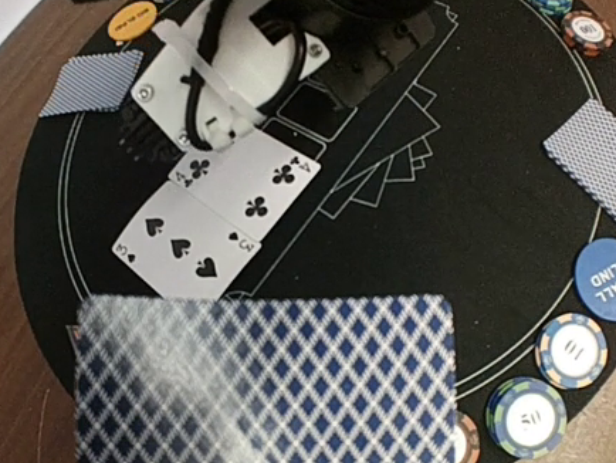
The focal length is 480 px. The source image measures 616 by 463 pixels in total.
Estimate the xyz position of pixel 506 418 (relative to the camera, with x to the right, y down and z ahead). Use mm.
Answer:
(100, 91, 213)

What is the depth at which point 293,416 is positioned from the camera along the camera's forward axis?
0.07 m

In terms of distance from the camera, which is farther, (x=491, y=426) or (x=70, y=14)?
(x=70, y=14)

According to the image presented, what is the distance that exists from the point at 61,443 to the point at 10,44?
42.1 centimetres

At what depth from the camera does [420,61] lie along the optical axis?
0.32 metres

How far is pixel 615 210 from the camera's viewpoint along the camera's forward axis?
251 millimetres

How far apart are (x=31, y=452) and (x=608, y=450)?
0.35 m

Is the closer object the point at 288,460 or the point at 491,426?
the point at 288,460

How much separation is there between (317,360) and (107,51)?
397 millimetres

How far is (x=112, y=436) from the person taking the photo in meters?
0.06

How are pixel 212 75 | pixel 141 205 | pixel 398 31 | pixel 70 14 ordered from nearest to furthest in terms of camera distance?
1. pixel 212 75
2. pixel 398 31
3. pixel 141 205
4. pixel 70 14

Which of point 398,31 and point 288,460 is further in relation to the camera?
point 398,31

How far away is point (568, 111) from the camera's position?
0.925 ft

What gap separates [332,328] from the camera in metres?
0.07

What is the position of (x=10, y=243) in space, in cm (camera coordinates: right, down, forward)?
(-22.9, 0.7, 32.0)

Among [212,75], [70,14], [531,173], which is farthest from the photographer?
[70,14]

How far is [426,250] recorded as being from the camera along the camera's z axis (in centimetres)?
26.3

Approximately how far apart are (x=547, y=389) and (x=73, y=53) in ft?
1.50

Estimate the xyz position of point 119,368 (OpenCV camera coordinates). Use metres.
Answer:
(-0.028, 0.020, 0.065)

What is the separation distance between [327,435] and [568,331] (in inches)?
8.38

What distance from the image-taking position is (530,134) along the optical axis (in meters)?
0.28

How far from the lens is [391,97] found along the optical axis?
30.7 cm

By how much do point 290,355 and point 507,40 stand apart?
325 mm
